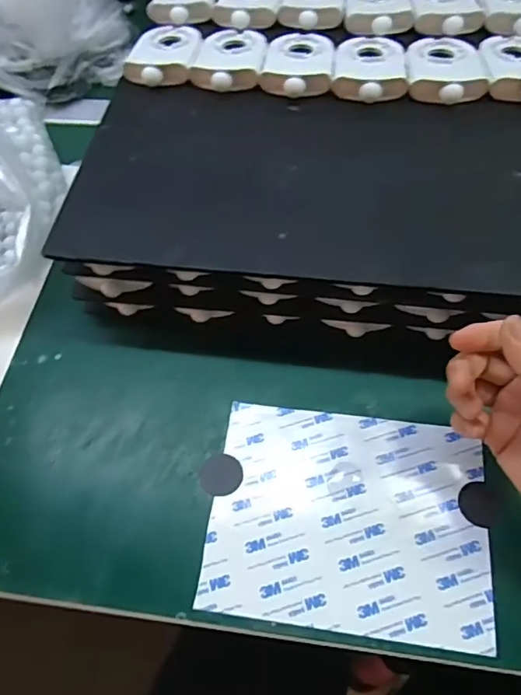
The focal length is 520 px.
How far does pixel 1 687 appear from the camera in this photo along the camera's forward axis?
0.467 m

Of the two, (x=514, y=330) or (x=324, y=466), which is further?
(x=324, y=466)

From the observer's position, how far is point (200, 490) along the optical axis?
0.346 m

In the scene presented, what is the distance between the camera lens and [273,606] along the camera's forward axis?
30.8 cm

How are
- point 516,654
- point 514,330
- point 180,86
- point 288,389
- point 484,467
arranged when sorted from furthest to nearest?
point 180,86
point 288,389
point 484,467
point 516,654
point 514,330

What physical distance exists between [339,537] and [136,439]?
0.156 metres

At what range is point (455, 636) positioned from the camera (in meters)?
0.296

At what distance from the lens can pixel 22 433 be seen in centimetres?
37.8

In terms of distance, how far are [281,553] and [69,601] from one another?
0.442 feet

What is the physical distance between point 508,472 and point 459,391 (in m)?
0.063

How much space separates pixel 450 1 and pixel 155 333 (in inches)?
16.01

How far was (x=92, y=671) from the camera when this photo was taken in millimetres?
520

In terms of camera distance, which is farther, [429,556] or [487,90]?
[487,90]

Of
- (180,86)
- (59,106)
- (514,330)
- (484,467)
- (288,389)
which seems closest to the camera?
(514,330)

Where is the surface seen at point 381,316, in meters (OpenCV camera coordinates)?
(0.087, -0.023, 0.370)

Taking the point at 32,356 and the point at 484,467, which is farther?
the point at 32,356

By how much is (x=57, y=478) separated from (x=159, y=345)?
12.3cm

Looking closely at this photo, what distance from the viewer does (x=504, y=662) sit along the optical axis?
0.949ft

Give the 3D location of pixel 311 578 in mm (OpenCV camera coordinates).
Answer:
(31, 141, 315)

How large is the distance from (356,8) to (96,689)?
70.2 centimetres

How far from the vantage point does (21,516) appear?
349mm

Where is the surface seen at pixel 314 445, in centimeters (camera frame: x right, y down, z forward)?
(3.7, 6.8, 35.8)

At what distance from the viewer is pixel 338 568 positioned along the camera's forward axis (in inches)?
12.49
